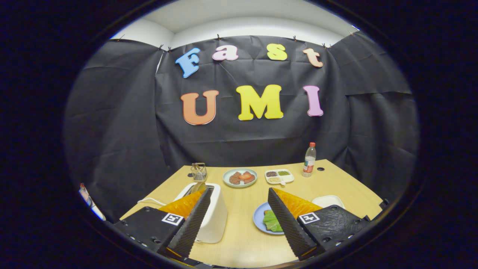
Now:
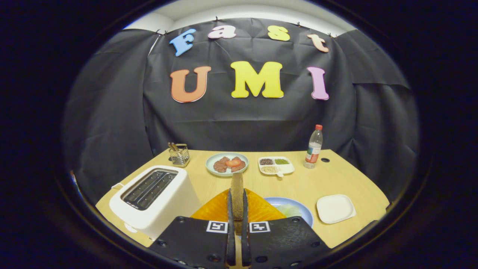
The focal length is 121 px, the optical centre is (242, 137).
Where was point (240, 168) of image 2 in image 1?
[251, 180]
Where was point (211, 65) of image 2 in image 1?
[218, 89]
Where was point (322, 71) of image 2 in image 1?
[317, 88]
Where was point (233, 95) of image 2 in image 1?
[239, 117]
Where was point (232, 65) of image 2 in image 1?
[237, 89]
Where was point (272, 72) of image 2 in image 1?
[273, 95]
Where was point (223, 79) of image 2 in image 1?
[230, 103]
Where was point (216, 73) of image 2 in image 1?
[223, 97]
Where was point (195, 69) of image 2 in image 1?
[204, 93]
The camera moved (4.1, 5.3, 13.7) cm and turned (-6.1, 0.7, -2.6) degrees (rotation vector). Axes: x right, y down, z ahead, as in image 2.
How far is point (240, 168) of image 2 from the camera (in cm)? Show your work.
Match in image 1: (251, 180)
Lens distortion: too large to triangulate
Depth ≈ 51.2 cm
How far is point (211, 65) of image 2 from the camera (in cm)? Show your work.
Match in image 1: (218, 89)
Lens distortion: too large to triangulate
Depth ≈ 68.2 cm
